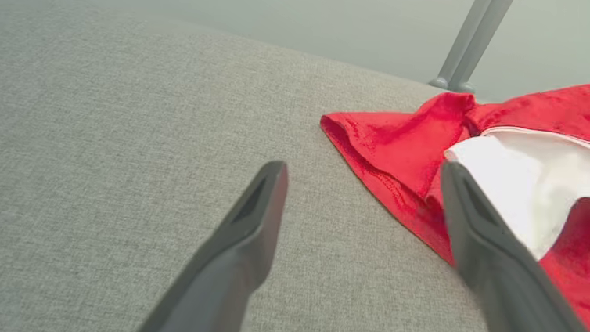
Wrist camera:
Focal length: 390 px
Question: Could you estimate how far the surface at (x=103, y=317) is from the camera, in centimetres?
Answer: That's 18.0 cm.

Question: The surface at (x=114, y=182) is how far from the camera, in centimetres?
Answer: Approximately 22.8 cm.

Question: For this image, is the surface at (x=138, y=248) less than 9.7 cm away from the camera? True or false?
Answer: false

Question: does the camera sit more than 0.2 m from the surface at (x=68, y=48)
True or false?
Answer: true

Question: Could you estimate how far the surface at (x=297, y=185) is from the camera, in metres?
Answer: It's about 0.251 m away.

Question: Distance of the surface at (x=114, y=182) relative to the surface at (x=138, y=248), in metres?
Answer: approx 0.046 m

